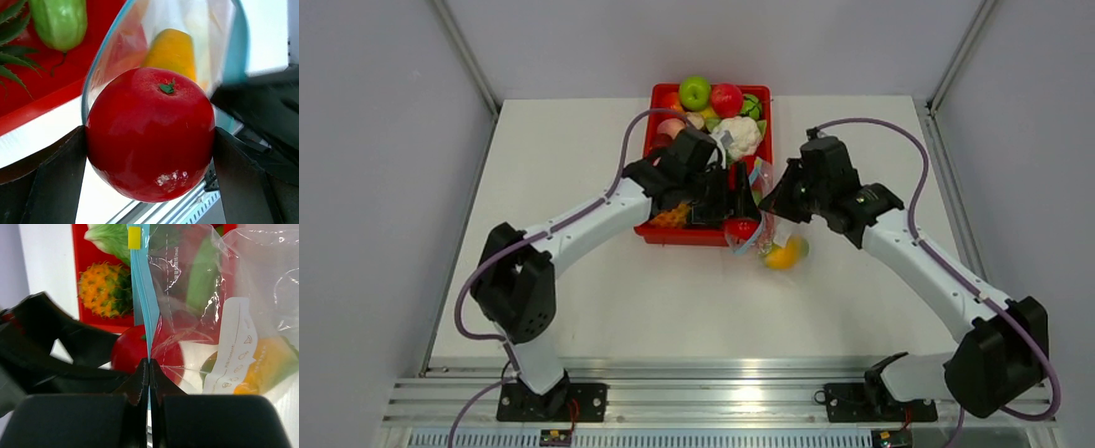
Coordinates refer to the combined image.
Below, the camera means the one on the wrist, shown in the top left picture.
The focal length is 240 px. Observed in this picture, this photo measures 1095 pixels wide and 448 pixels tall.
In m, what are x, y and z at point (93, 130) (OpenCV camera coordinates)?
(-0.028, 0.009, 0.125)

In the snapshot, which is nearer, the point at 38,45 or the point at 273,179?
the point at 273,179

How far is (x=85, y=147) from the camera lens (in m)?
0.135

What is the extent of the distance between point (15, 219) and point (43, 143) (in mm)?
221

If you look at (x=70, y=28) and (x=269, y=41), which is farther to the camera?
(x=269, y=41)

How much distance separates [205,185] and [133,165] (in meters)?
0.414

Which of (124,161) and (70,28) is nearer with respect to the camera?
(124,161)

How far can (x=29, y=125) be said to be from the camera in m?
0.260

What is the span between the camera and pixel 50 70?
220mm

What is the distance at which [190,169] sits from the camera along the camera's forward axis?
12.0 centimetres

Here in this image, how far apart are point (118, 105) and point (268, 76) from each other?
0.256 ft

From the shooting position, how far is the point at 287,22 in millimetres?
557

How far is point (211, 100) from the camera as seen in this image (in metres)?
0.138

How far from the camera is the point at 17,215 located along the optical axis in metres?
0.070

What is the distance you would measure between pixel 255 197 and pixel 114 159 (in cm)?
6.4

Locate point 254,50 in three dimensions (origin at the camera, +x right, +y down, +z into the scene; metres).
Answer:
(0.208, -0.122, 0.469)

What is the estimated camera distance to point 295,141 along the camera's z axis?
12.5 cm

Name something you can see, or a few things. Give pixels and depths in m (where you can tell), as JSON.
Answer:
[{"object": "zip-top bag", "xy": [201, 3]}, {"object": "tomato", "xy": [149, 133], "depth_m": 0.113}]
